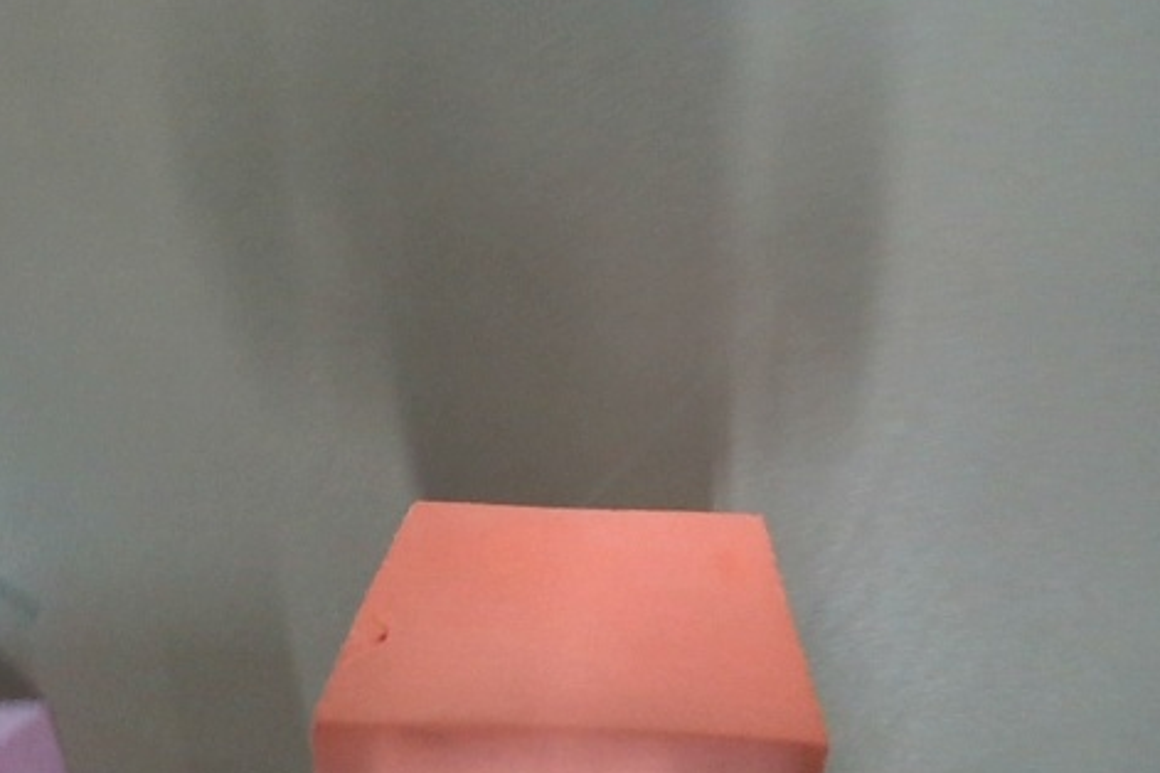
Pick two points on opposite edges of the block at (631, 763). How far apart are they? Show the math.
Physical size ≈ 5.9 cm
Endpoints: (316, 763), (821, 763)
Size in the image = 821 − 316 = 505 px
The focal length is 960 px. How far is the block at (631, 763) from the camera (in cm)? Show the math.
Depth = focal length × physical size ÷ size in the image = 960 × 5.9 ÷ 505 = 11.2 cm
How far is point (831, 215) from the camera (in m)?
0.194
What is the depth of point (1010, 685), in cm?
21.9
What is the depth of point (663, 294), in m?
0.202
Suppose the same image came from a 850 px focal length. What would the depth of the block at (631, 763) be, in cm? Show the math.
Depth = focal length × physical size ÷ size in the image = 850 × 5.9 ÷ 505 = 9.9 cm
